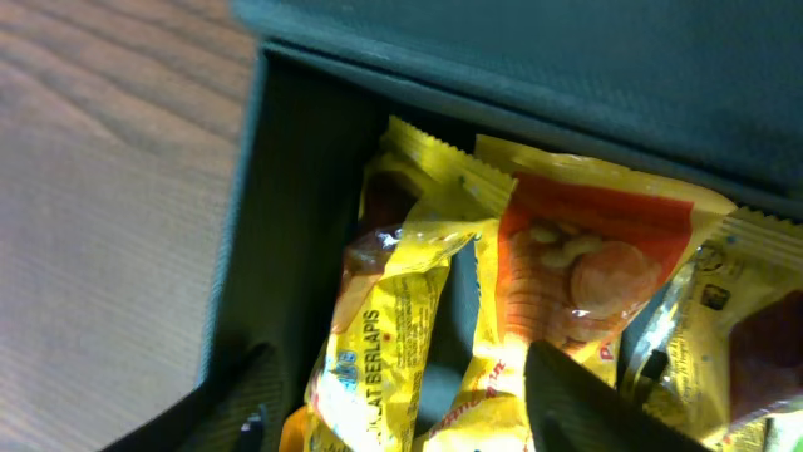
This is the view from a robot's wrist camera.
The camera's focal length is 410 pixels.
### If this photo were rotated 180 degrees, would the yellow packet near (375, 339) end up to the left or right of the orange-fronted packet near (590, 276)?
right

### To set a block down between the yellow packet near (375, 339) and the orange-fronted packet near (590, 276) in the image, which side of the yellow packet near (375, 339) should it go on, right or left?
right

